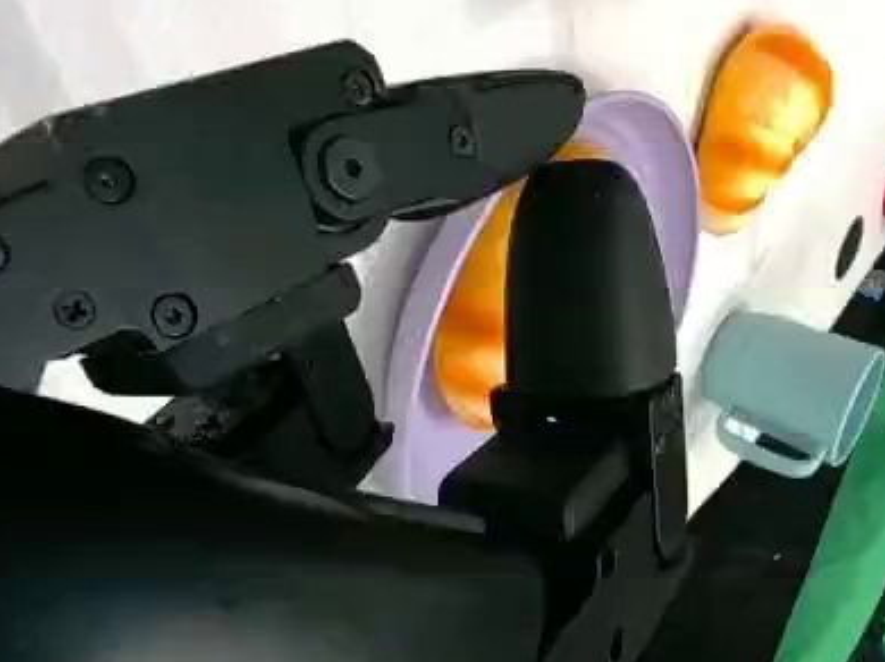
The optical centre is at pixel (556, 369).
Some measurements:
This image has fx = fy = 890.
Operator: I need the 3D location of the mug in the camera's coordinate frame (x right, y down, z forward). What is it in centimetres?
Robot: (14.0, 1.0, 52.4)
